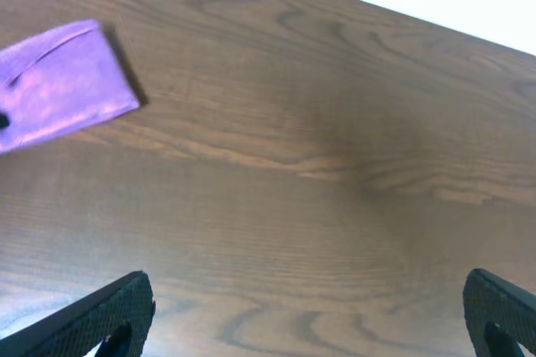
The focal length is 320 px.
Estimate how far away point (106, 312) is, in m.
0.07
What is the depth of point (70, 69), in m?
0.40
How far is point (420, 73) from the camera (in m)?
0.58
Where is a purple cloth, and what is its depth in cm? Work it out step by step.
Pixel: (60, 89)
Edges: (36, 36), (69, 132)
Apparent span = sqrt((69 - 36)**2 + (132 - 36)**2) = 102 px
Physical span ~ 12.8 cm
Depth = focal length * physical span / apparent span = 320 * 12.8 / 102 = 40.2 cm
